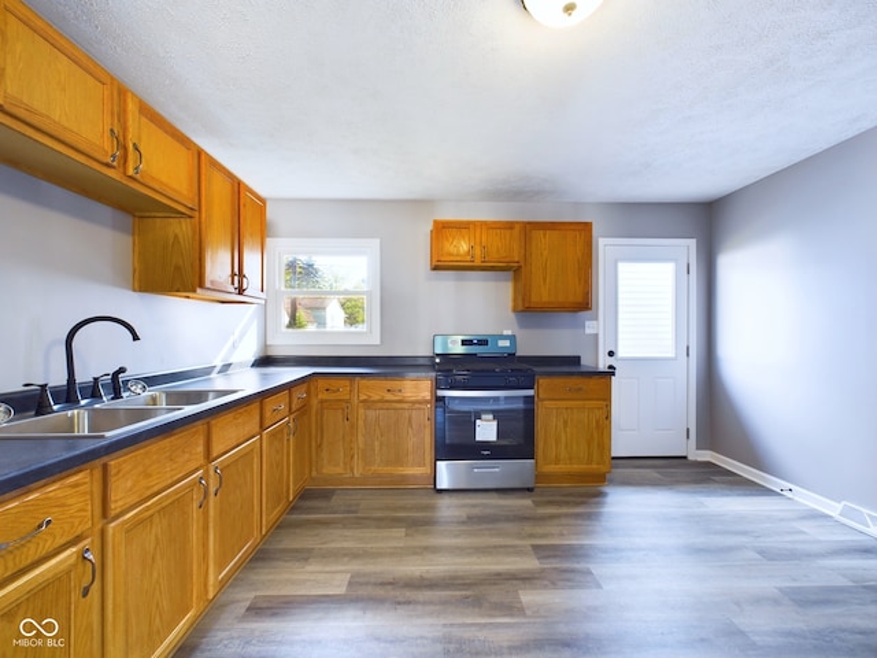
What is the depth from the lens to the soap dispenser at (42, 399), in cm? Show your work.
Edge pixels: (34, 382), (45, 415)
Real size across the line of sight ≈ 13.3 cm
Size in the image = sqrt((45 - 34)^2 + (415 - 382)^2) = 35 px
Focal length ≈ 390 px
Depth = focal length * real size / size in the image = 390 * 13.3 / 35 = 148.2 cm
